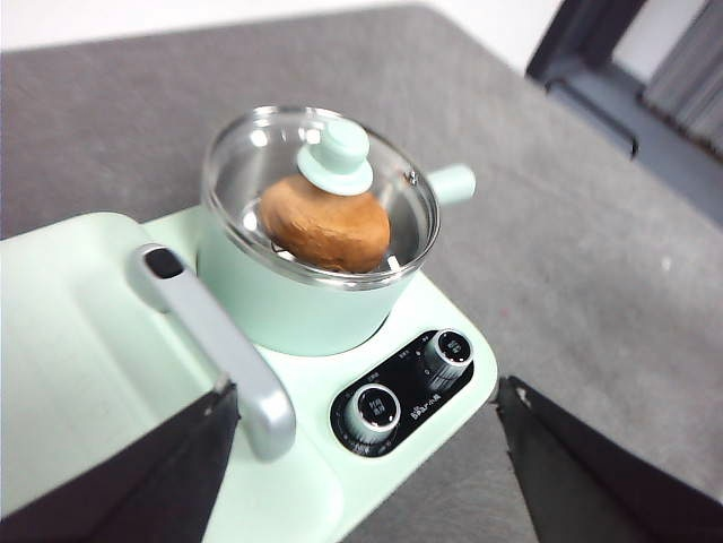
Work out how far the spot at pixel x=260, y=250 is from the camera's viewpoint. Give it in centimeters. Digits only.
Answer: 28.9
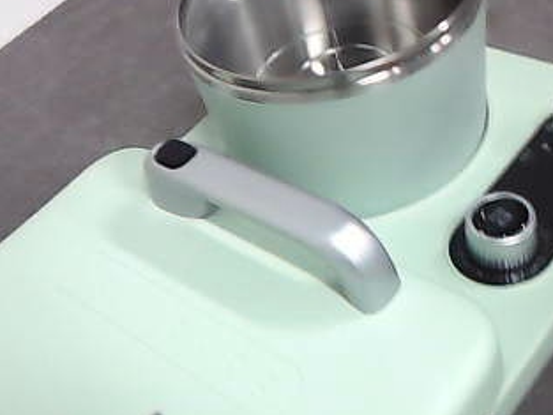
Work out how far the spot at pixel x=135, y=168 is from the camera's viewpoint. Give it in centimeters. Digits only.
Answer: 44.5
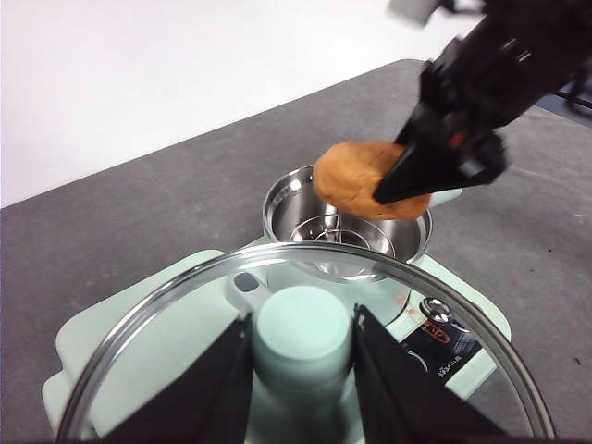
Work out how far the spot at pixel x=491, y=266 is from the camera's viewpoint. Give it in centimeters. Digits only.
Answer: 53.5
